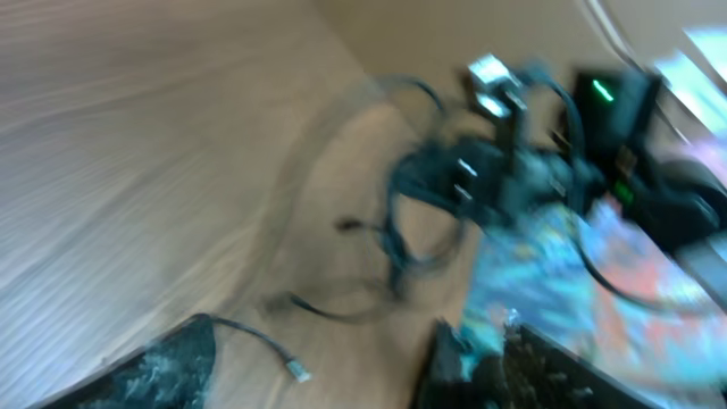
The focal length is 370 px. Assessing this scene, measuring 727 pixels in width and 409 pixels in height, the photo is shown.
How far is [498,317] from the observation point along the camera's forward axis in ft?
3.897

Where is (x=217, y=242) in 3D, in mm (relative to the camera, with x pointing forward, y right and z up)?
(458, -183, -46)

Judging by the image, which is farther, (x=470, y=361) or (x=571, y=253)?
(x=571, y=253)

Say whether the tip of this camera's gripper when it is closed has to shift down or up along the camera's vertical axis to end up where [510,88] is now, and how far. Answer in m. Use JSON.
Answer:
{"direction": "up", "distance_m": 0.124}

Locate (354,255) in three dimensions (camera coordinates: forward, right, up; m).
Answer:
(0.610, -0.016, -0.082)

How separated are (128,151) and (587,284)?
108.8 cm

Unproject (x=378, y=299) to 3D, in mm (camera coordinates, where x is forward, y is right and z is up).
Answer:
(605, 23, -154)

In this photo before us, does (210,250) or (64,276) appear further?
(210,250)

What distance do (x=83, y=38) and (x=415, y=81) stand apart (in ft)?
2.065

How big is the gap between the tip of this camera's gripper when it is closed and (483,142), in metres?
0.255

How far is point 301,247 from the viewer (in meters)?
0.544

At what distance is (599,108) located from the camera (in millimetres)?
297

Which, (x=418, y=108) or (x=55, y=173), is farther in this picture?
(x=418, y=108)

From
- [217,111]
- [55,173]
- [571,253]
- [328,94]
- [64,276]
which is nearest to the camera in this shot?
[64,276]

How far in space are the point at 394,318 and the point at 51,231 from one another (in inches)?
18.34

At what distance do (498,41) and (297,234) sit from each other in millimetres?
575

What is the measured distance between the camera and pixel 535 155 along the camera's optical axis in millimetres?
311

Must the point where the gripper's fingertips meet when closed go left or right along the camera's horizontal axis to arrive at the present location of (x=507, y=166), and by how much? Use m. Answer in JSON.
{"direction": "right", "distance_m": 0.115}

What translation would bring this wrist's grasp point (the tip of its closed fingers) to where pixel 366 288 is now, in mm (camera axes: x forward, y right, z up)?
(503, 4, -100)

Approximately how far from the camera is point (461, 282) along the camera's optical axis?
79.3 centimetres

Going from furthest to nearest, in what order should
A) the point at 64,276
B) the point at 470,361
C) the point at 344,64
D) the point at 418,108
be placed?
the point at 418,108, the point at 344,64, the point at 470,361, the point at 64,276

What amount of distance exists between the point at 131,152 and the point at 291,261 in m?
0.240

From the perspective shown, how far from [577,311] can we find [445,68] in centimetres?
78.5

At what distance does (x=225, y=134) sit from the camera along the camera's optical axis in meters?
0.534

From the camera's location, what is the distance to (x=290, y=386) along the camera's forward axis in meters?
0.445

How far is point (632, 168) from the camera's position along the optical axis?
0.305 meters

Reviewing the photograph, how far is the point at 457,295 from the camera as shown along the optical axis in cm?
76.3
